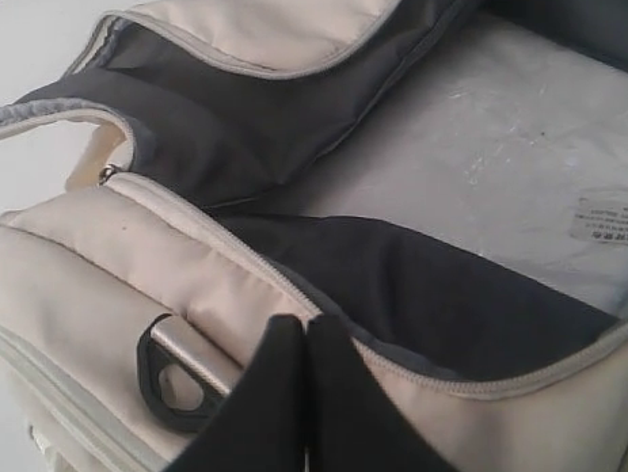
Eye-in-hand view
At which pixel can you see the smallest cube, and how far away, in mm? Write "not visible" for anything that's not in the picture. not visible
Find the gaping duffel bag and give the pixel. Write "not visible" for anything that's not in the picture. column 69, row 248
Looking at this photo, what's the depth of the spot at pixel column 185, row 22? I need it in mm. approximately 415 mm
